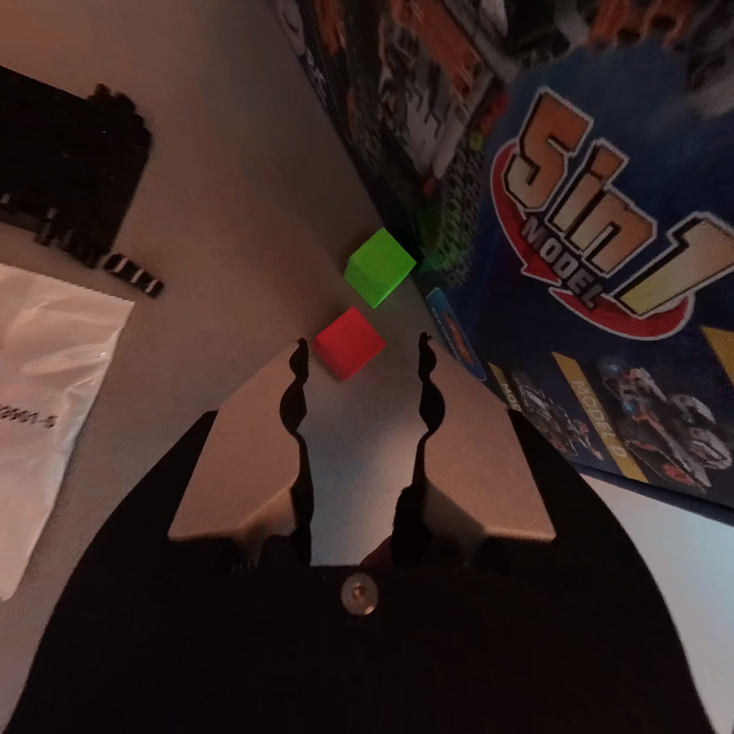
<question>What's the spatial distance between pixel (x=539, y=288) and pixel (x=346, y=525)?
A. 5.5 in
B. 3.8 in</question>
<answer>A.</answer>
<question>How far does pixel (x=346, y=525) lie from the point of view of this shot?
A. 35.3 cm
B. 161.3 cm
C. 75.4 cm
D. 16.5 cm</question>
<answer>D.</answer>
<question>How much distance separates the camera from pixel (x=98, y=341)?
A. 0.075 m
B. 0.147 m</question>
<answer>B.</answer>
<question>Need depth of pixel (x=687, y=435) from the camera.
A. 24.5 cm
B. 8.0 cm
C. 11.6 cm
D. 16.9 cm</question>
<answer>B.</answer>
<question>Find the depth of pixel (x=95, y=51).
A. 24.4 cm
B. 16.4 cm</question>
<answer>B.</answer>
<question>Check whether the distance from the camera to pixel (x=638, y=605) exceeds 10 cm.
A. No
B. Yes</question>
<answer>A.</answer>
